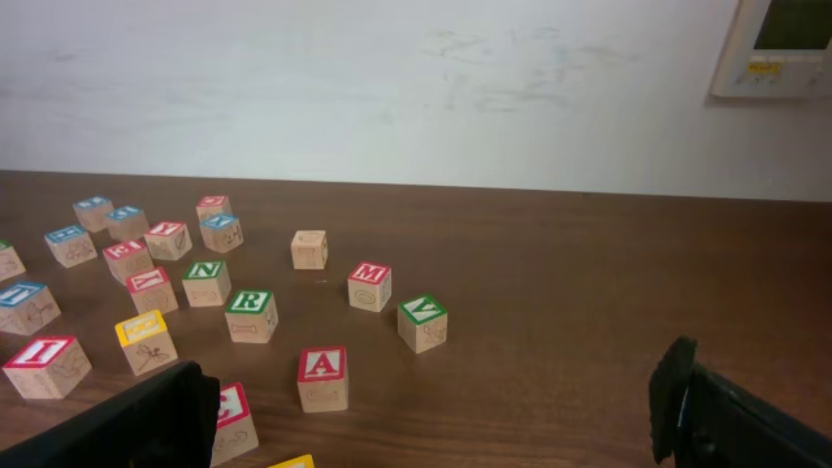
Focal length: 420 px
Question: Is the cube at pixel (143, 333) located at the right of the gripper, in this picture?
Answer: no

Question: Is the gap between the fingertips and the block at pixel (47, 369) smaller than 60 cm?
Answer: yes

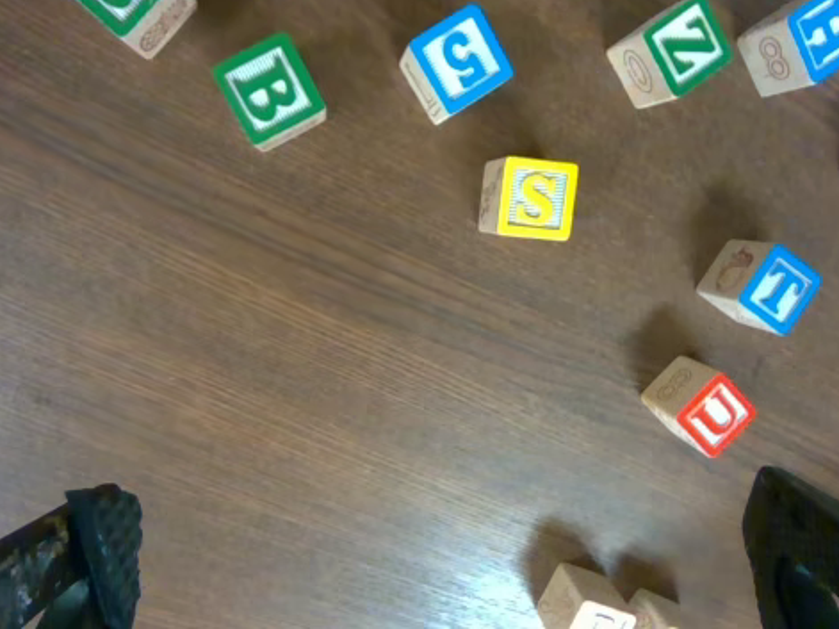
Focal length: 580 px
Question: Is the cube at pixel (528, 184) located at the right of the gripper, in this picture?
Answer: yes

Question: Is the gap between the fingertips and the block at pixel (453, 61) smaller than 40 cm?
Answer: yes

